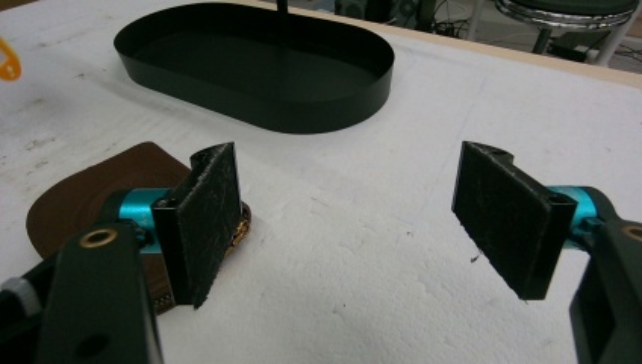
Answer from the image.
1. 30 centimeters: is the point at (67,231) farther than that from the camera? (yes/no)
no
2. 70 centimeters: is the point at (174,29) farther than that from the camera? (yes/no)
no
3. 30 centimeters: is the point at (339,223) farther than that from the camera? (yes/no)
no
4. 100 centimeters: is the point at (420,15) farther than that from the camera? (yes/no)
yes
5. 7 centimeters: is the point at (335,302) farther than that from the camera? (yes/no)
yes
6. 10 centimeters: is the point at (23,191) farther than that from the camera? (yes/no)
yes
